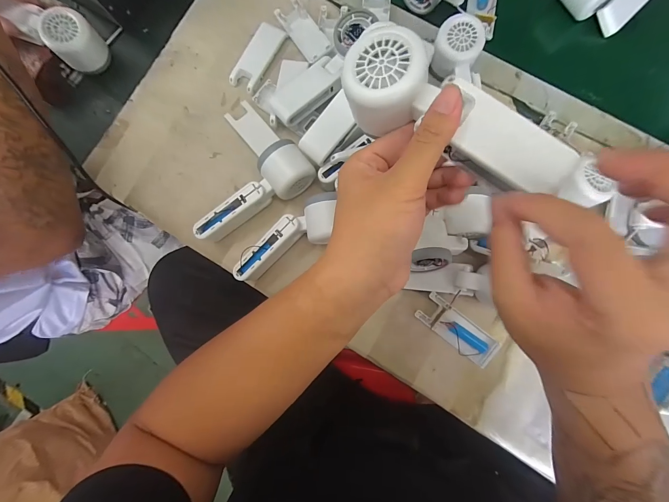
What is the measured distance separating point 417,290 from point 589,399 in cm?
20.6

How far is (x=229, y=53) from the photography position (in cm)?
42.9

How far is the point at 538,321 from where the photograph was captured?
16.9 cm

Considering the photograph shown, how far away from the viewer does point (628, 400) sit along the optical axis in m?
0.174

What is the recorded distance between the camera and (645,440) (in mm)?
175

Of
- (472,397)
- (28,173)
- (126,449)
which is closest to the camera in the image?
(126,449)

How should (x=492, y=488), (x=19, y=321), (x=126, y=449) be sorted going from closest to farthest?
(x=126, y=449) < (x=492, y=488) < (x=19, y=321)

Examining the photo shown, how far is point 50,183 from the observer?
319 mm

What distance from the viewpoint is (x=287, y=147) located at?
1.195 feet

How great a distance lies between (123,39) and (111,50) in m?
0.024

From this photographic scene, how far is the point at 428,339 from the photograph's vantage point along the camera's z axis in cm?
37.4

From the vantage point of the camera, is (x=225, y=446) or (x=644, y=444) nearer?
(x=644, y=444)

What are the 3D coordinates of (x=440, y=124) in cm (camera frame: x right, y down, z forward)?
(6.3, -7.5, 17.3)

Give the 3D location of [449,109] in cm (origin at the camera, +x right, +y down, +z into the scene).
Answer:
(6.8, -8.4, 17.3)

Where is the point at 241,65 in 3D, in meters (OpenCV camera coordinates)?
(-0.134, -0.266, 0.419)

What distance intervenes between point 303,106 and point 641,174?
33.7 cm

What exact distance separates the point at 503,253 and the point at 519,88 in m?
0.349

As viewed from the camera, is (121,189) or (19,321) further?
(19,321)

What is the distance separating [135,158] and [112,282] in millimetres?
281

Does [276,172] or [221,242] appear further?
[221,242]

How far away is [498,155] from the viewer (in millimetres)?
191

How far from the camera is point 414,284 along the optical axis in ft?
1.223

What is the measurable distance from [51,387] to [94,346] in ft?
0.618
